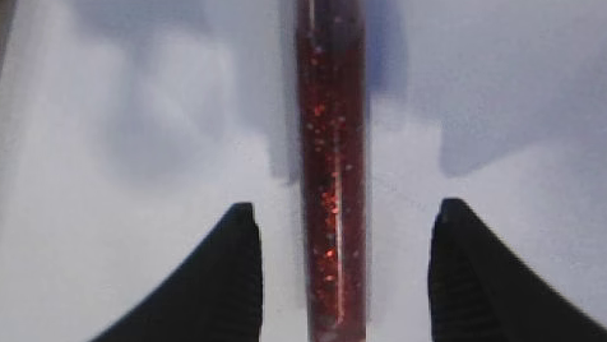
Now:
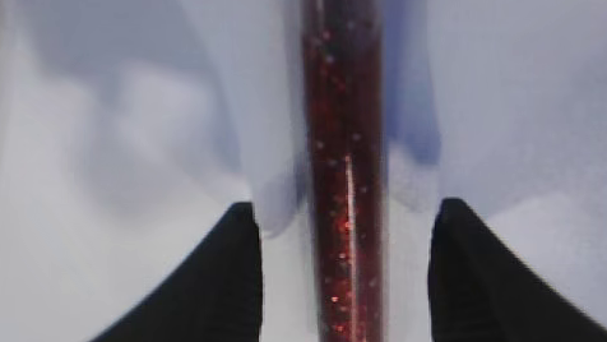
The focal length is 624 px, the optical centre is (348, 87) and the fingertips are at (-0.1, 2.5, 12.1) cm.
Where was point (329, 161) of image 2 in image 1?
[318, 141]
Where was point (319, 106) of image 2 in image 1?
[309, 91]
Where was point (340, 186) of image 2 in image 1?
[328, 163]
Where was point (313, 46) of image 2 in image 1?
[304, 39]
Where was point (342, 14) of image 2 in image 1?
[330, 11]
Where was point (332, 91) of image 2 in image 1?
[321, 77]
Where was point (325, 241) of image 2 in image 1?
[314, 215]
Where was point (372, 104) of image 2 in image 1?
[356, 89]
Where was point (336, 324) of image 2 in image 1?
[322, 293]
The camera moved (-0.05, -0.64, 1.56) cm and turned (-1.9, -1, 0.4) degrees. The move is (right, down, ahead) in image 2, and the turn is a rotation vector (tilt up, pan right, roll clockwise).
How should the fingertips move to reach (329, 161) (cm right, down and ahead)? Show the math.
Same point in image 1: (318, 141)
Lens distortion: small
With the camera's turn undone = (318, 141) rotated by (1.9, 1, -0.4) degrees = (329, 120)
Disparity in y = 120 - 161 = -41 px
Pixels from centre = 120 - 87 = 33 px
Depth = (focal length * move down - pixels from centre * move ahead) / disparity = (624 * (-0.64) - 33 * 1.56) / (-41) = (-399.36 - 51.48) / (-41) = -450.84 / (-41) = 11.0 cm
Right of the camera = (x - centre x) * depth / focal length = (329 - 348) * 11.0 / 624 = -0.3 cm
Down from the camera = (y - centre y) * depth / focal length = (161 - 87) * 11.0 / 624 = 1.3 cm
Offset = (right, down, depth) - fingertips = (-0.3, 1.3, 11.0) - (-0.1, 2.5, 12.1) = (-0.2, -1.2, -1.1) cm
Between the fingers? maybe
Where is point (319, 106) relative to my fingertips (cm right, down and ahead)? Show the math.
Same point in image 1: (309, 91)
Lens distortion: small
With the camera's turn undone = (309, 91) rotated by (1.9, 1, -0.4) degrees = (320, 71)
Disparity in y = 71 - 106 = -35 px
Pixels from centre = 71 - 87 = -16 px
Depth = (focal length * move down - pixels from centre * move ahead) / disparity = (624 * (-0.64) - (-16) * 1.56) / (-35) = (-399.36 - (-24.96)) / (-35) = -374.4 / (-35) = 10.7 cm
Right of the camera = (x - centre x) * depth / focal length = (319 - 348) * 10.7 / 624 = -0.5 cm
Down from the camera = (y - centre y) * depth / focal length = (106 - 87) * 10.7 / 624 = 0.3 cm
Offset = (right, down, depth) - fingertips = (-0.5, 0.3, 10.7) - (-0.1, 2.5, 12.1) = (-0.4, -2.2, -1.4) cm
Between the fingers? no
